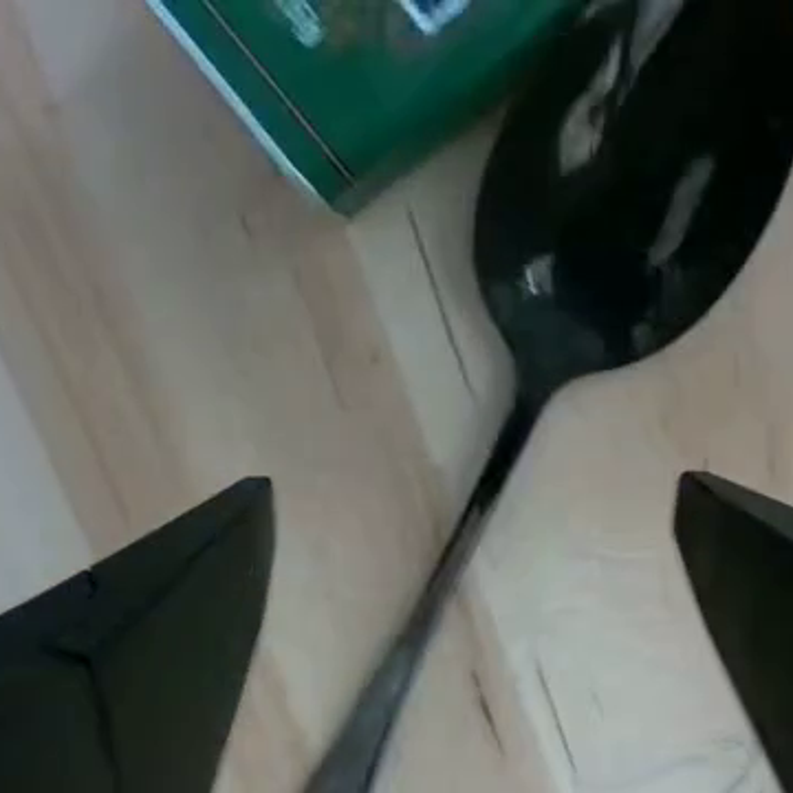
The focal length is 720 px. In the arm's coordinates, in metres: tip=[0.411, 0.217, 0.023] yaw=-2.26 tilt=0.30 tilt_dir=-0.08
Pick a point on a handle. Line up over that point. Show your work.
Handle: pixel (450, 576)
Where the gripper would land: (504, 478)
Error right in the image ≈ -0.010 m
Error up in the image ≈ -0.019 m
Image right, in the arm's axes = (cos(yaw), sin(yaw)) = (cos(-2.26), sin(-2.26)) = (-0.636, -0.772)
Image up, in the arm's axes = (-sin(yaw), cos(yaw)) = (0.772, -0.636)
Move = error right * image right + error up * image up = -0.010 * (-0.636, -0.772) + (-0.019) * (0.772, -0.636) = (-0.008, 0.020) m
New position = tip + move = (0.411, 0.217) + (-0.008, 0.020) = (0.403, 0.237) m
Distance to move = sqrt((-0.008)^2 + 0.020^2) = 0.022 m
Lined up before the move (within 0.02 m)? 0.022 >= 0.02, so no
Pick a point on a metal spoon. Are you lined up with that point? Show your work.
Metal spoon: pixel (648, 164)
Where the gripper would land: (504, 478)
Error right in the image ≈ 0.021 m
Error up in the image ≈ 0.053 m
Image right, in the arm's axes = (cos(yaw), sin(yaw)) = (cos(-2.26), sin(-2.26)) = (-0.636, -0.772)
Image up, in the arm's axes = (-sin(yaw), cos(yaw)) = (0.772, -0.636)
Move = error right * image right + error up * image up = 0.021 * (-0.636, -0.772) + 0.053 * (0.772, -0.636) = (0.028, -0.050) m
New position = tip + move = (0.411, 0.217) + (0.028, -0.050) = (0.439, 0.167) m
Distance to move = sqrt(0.028^2 + (-0.050)^2) = 0.057 m
Lined up (within 0.02 m)? 0.057 >= 0.02, so no
